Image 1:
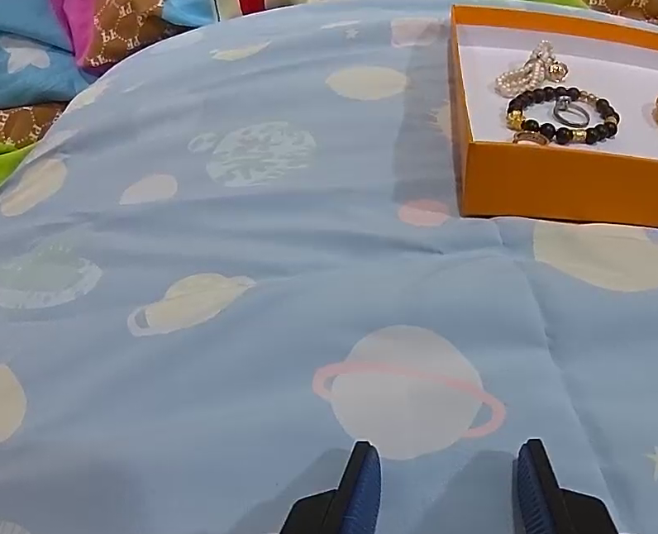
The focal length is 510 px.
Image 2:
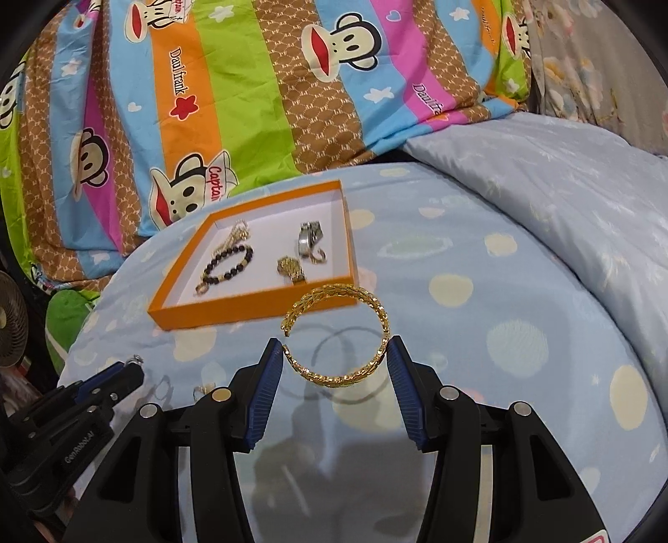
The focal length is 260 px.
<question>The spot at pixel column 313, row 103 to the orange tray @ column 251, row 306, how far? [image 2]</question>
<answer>Around 0.472 metres.</answer>
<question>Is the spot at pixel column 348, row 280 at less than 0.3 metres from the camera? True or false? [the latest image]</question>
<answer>True.</answer>
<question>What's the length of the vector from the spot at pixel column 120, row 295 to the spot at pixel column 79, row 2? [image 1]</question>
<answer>Around 0.451 metres.</answer>
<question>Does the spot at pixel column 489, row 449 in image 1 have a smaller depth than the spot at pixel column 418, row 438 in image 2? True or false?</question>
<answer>False.</answer>
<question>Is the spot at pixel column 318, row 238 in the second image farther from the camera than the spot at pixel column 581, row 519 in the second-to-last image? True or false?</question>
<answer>True.</answer>
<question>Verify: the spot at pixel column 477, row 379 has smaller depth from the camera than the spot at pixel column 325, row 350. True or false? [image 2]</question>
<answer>True.</answer>
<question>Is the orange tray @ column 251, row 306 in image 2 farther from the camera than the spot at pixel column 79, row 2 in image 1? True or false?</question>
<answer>False.</answer>
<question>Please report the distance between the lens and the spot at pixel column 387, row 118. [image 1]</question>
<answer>Around 0.251 metres.</answer>
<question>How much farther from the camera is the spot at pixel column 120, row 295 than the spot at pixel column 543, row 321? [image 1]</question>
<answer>Around 0.033 metres.</answer>
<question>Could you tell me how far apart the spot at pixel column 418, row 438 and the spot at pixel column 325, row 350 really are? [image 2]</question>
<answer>Around 0.116 metres.</answer>
